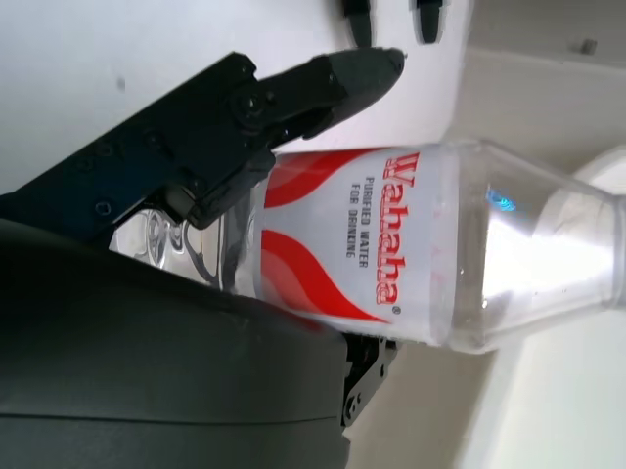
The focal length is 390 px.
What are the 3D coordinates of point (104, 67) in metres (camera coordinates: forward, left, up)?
(0.176, 0.101, 0.078)

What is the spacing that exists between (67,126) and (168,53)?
0.07 m

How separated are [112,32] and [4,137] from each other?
0.215 feet

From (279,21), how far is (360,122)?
18.9 cm

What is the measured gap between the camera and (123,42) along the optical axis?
0.18m

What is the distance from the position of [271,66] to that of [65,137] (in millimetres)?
153

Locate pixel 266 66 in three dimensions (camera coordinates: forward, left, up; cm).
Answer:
(27.4, 3.9, 12.1)

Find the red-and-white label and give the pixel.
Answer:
(338,245)

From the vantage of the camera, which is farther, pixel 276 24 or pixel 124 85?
pixel 276 24

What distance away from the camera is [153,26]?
0.19m

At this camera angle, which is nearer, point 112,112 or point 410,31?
point 112,112

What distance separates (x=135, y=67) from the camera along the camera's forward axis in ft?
0.62

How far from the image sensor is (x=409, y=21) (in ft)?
1.51

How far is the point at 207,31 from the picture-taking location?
0.719ft

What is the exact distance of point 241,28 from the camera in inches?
9.43

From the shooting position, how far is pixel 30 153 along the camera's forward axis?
0.536 ft

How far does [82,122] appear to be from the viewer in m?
0.18

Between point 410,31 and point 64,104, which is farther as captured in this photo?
point 410,31
